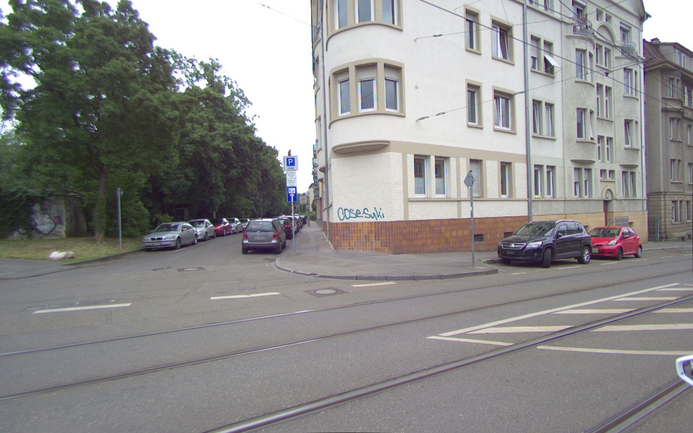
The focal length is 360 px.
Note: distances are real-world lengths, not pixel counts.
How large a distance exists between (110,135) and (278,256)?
35.7 feet

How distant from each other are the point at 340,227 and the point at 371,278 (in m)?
5.64

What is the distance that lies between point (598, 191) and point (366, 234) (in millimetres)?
17247

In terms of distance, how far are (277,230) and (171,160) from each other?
7101 mm

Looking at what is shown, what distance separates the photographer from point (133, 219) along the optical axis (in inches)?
877

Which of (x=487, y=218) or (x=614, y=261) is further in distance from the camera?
(x=487, y=218)

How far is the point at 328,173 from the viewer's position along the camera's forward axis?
17.0 meters

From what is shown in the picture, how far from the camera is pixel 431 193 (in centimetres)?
1509

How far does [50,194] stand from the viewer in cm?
1936

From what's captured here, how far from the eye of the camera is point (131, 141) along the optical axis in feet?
56.6

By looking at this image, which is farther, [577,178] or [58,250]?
[577,178]

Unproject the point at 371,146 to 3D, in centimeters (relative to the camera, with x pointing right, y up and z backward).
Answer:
(88, 276, -1403)

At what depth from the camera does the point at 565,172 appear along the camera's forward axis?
806 inches

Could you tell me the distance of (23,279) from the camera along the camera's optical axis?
10.1 metres

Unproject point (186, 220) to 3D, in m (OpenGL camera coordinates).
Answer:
(-15.20, -0.12, -33.20)

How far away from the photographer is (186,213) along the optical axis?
33.4 metres

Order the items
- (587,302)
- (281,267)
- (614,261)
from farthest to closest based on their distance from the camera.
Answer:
(614,261) → (281,267) → (587,302)

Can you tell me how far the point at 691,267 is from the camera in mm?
11547

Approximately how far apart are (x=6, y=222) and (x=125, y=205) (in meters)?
5.65

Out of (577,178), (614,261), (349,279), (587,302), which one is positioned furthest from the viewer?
(577,178)

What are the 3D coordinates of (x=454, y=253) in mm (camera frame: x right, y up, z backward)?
(4145, -1310, -14004)

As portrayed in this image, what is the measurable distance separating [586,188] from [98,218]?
28.2 metres

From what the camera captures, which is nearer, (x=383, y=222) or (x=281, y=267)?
(x=281, y=267)
